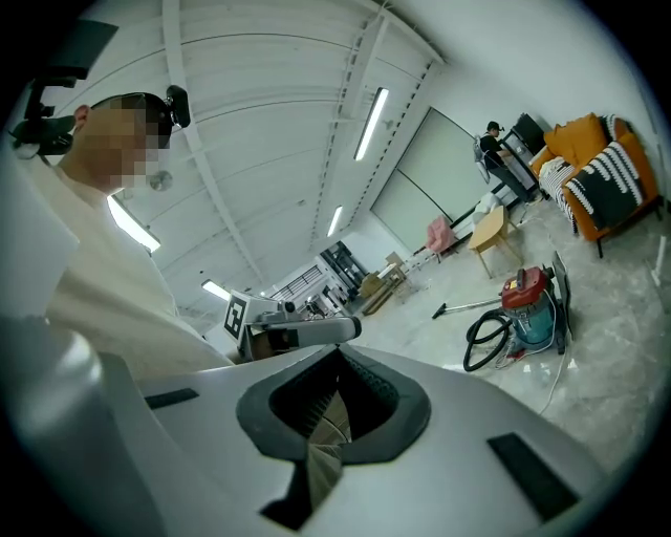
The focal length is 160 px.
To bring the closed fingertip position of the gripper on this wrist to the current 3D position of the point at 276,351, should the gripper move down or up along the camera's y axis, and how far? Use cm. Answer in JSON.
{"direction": "down", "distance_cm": 4.7}

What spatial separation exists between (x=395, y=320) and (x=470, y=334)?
5.776 feet

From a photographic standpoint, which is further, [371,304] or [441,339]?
[371,304]

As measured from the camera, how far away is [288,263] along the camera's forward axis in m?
4.739

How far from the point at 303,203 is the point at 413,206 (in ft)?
9.641

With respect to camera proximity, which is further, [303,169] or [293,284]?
[293,284]

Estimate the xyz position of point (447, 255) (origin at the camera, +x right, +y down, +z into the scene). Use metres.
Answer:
(2.751, -0.360, 3.409)

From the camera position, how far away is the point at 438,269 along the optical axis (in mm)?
3198

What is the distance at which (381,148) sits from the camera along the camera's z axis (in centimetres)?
309.2

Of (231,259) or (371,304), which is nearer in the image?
(231,259)

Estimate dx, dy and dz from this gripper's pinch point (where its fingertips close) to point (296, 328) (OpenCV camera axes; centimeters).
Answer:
(-3.5, 1.1, 5.7)

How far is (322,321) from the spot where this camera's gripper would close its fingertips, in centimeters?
4.9

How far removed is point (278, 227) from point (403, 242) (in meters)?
3.837

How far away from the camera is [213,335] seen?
11.652ft

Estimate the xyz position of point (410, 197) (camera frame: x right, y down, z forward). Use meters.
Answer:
(2.038, -1.951, 3.826)

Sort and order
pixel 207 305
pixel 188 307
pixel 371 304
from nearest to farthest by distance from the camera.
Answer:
pixel 188 307 < pixel 207 305 < pixel 371 304

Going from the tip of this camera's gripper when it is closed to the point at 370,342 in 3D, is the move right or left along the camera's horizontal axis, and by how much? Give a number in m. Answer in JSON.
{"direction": "right", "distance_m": 0.671}

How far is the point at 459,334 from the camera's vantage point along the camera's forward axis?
1.207m

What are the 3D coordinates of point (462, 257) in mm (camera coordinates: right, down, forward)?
(2448, -241, 2552)

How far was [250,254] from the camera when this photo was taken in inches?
110.78

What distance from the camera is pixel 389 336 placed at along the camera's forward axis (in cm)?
241.1

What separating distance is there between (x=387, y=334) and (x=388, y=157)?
13.364ft

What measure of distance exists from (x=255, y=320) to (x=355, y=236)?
6.061 m

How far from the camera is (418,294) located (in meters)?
2.971

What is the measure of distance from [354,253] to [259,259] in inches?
160.41

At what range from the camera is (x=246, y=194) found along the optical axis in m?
1.949

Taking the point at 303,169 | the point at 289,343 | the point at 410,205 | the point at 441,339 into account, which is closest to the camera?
the point at 289,343
